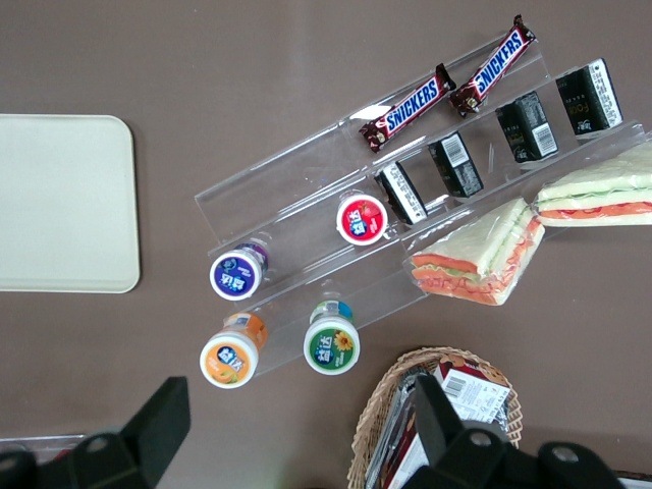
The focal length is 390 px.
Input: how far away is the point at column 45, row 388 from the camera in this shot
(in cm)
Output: Close to 63.9 cm.
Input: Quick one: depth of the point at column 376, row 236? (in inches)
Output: Looks like 16.9 in.
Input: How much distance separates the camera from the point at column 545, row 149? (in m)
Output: It's roughly 0.436 m from the lens.
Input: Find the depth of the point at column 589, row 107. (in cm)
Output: 43.9 cm, roughly.
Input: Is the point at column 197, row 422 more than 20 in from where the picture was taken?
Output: yes
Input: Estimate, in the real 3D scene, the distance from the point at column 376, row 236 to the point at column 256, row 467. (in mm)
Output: About 478 mm apart.
